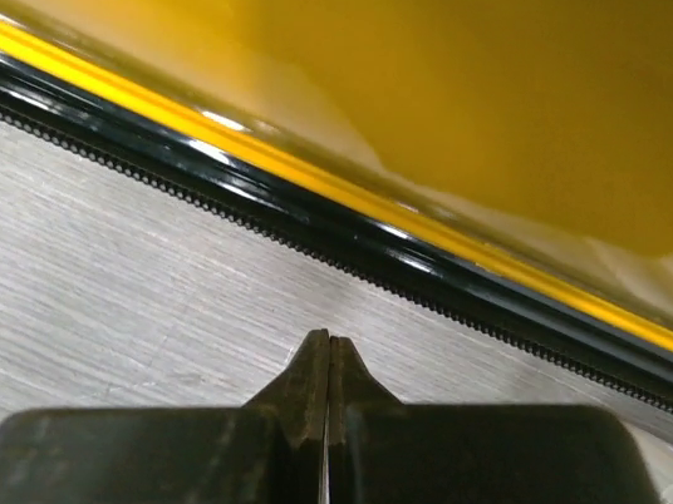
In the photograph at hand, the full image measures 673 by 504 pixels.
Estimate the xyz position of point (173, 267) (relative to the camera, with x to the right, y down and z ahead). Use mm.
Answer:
(-72, 7, 217)

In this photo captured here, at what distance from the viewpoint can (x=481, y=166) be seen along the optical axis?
0.503 feet

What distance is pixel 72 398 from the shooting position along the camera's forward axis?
225 millimetres

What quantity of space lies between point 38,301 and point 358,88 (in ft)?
0.56

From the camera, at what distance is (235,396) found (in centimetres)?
23.2

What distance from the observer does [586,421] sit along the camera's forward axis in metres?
0.04

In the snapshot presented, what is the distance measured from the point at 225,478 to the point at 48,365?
0.733 feet

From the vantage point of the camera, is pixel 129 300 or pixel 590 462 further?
pixel 129 300

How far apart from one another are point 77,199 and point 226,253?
66 millimetres

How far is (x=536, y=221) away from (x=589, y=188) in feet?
0.07

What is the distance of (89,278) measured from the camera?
0.704ft

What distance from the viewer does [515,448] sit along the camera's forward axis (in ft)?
0.13

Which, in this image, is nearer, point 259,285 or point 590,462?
point 590,462

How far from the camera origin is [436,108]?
0.487ft

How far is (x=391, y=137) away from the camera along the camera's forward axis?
0.15 metres

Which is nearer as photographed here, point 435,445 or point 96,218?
point 435,445

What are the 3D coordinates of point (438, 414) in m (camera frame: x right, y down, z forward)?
(0.008, 0.013, 0.040)

